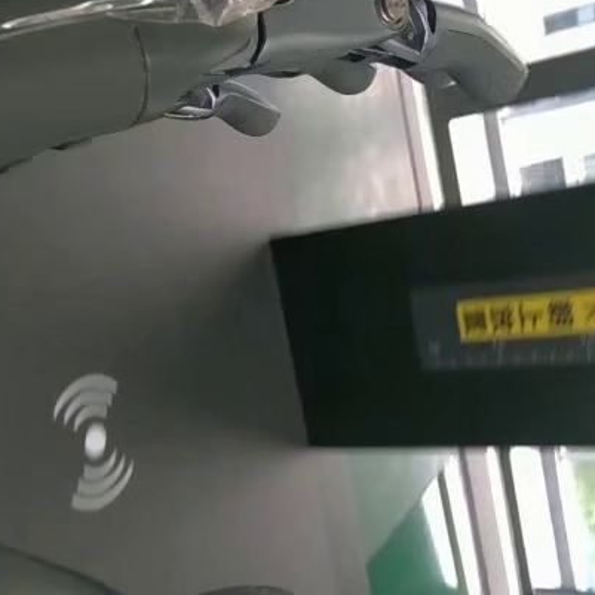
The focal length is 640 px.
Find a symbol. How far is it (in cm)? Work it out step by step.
Position in the image: (83, 402)
Endpoints: (80, 378), (106, 504)
Span in the image = sqrt((106 - 80)**2 + (504 - 378)**2) = 129 px
True span ~ 6.0 cm
Depth = focal length * true span / span in the image = 640 * 6.0 / 129 = 29.8 cm
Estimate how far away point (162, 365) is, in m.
0.338
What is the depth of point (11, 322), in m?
0.258
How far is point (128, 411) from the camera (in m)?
0.312
